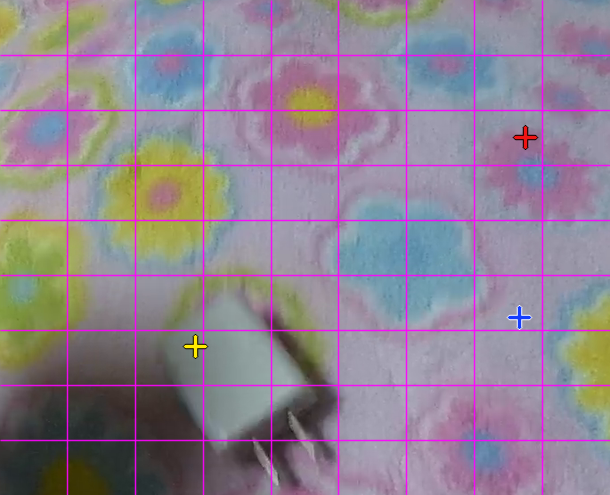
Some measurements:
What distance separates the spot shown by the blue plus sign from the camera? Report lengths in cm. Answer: 19.6cm
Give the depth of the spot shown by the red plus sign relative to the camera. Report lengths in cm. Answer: 24.2cm
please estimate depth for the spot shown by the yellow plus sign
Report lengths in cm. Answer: 19.5cm
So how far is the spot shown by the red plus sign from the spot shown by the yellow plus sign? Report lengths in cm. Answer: 14.4cm
